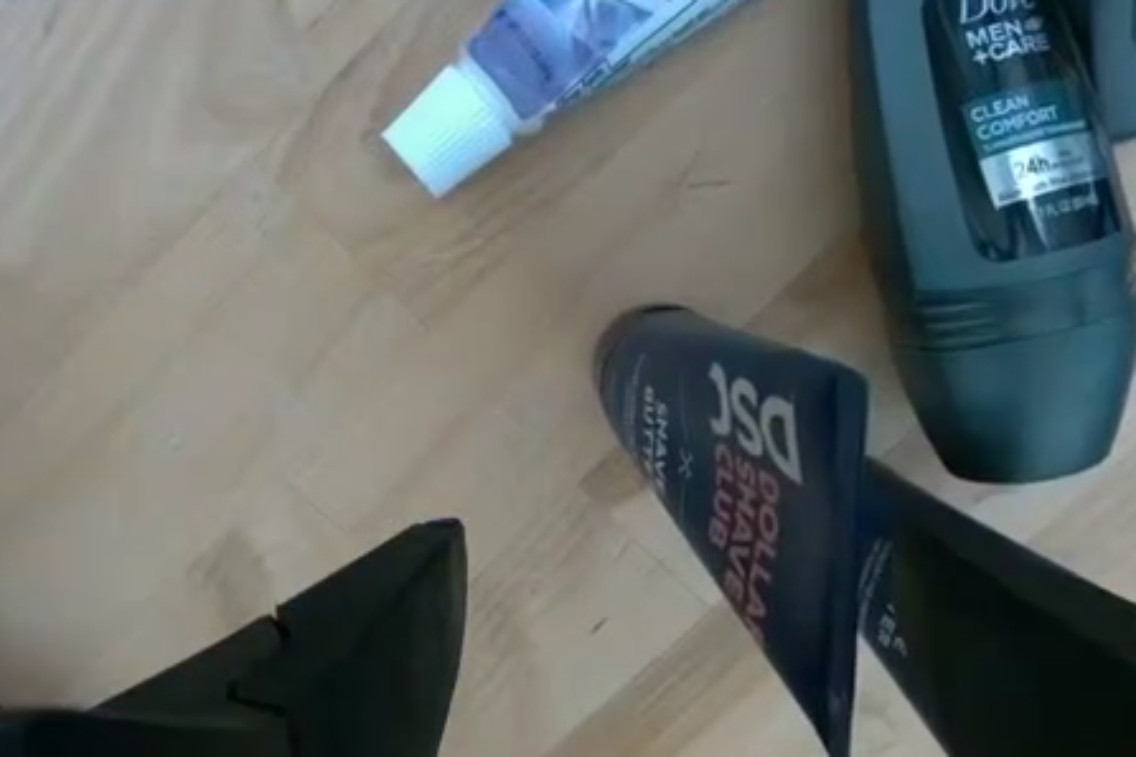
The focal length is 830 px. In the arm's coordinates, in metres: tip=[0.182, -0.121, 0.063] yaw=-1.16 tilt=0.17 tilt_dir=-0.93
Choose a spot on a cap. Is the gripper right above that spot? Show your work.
Cap: at (448, 133)
Going straight down, the gripper lands at: (622, 436)
Offset right in the picture: about -0.027 m
Offset up in the picture: about 0.051 m
Picture right, in the arm's axes = (cos(yaw), sin(yaw)) = (cos(-1.16), sin(-1.16)) = (0.399, -0.917)
Picture up, in the arm's axes = (-sin(yaw), cos(yaw)) = (0.917, 0.399)
Move = offset right * picture right + offset up * picture up = -0.027 * (0.399, -0.917) + 0.051 * (0.917, 0.399) = (0.036, 0.045) m
Target = tip + move = (0.182, -0.121) + (0.036, 0.045) = (0.218, -0.076) m
Length of the move = sqrt(0.036^2 + 0.045^2) = 0.058 m
Lined up (within 0.02 m)? 0.058 >= 0.02, so no
